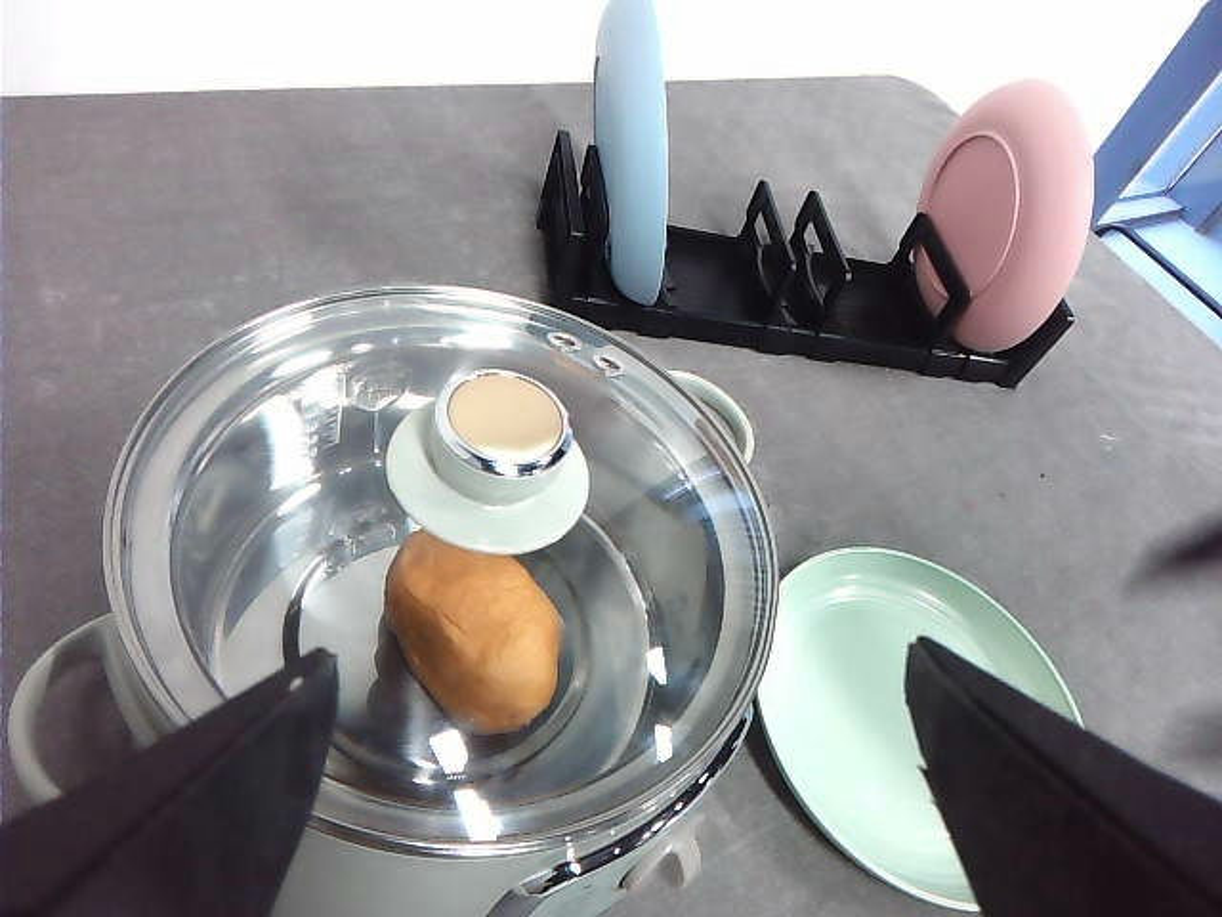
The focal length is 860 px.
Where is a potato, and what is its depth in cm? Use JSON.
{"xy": [478, 629], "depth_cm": 34.4}
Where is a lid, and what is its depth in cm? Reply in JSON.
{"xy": [256, 524], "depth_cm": 37.1}
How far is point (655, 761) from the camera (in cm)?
30.5
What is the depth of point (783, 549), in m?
0.56
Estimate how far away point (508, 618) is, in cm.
34.9
